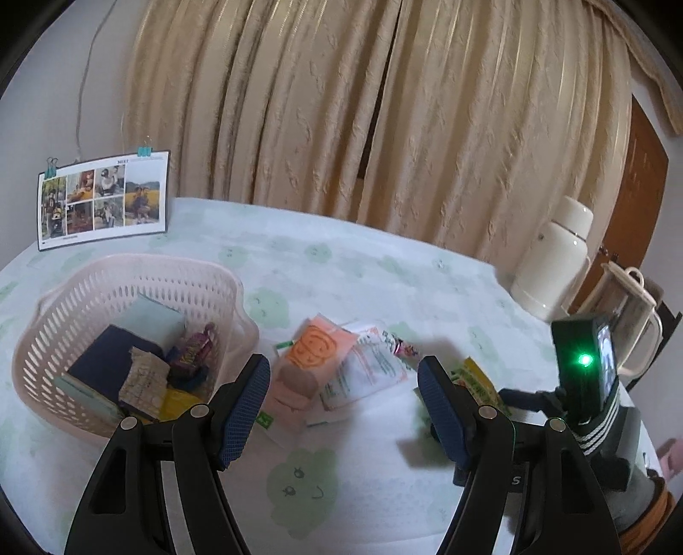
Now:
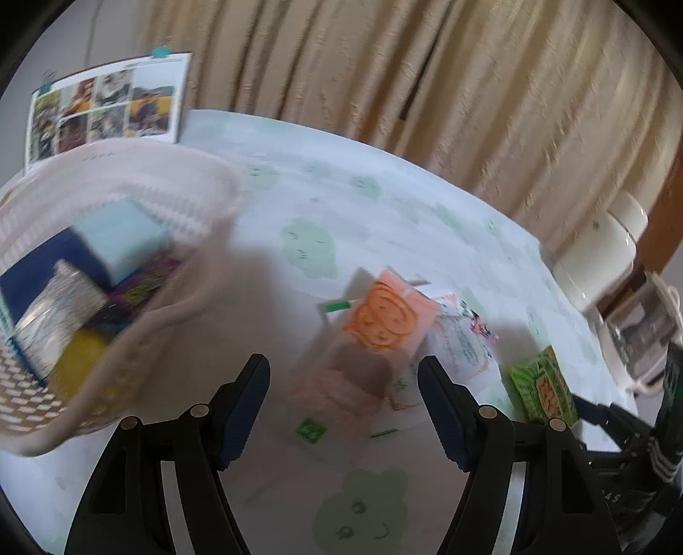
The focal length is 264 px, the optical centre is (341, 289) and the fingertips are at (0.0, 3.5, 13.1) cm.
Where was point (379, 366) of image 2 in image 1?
[308, 378]
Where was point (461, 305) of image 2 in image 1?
[383, 334]
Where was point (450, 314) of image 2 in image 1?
[372, 342]
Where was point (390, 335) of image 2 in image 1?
[316, 359]
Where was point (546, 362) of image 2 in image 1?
[460, 369]
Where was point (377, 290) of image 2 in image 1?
[309, 331]
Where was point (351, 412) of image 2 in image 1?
[292, 409]
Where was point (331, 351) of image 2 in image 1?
[277, 371]
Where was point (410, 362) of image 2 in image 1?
[333, 375]
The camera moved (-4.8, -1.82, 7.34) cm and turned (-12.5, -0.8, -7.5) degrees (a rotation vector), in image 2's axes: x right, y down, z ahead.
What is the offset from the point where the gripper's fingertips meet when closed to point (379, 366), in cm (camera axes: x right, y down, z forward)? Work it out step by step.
In image 1: (308, 378)
Lens distortion: small
Corrected for the turn = (308, 378) rotated by (12.5, 0.8, 7.5) degrees = (306, 313)
Disparity in x = 306 − 379 = -73 px
Pixels from centre = 306 − 341 = -35 px
Depth = (focal length × move right − pixels from centre × move ahead) / disparity = (264 × (-4.8) − (-35) × 7.34) / (-73) = (-1267.2 − (-256.9)) / (-73) = -1010.3 / (-73) = 13.8 cm
Right of the camera ≈ 2.0 cm
Down from the camera ≈ 4.2 cm
Offset = (right, down, depth) − fingertips = (2.0, 4.2, 13.8) − (0.0, 3.5, 13.1) = (2.0, 0.7, 0.7) cm
Is that point where the fingertips would close? maybe
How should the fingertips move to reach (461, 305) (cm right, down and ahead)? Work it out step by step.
In image 1: (383, 334)
Lens distortion: too large to triangulate
Depth by eye ≈ 18.0 cm
Right of the camera ≈ 8.8 cm
Down from the camera ≈ 1.2 cm
Offset = (right, down, depth) − fingertips = (8.8, 1.2, 18.0) − (0.0, 3.5, 13.1) = (8.8, -2.3, 4.9) cm
Is that point where the fingertips would close? no
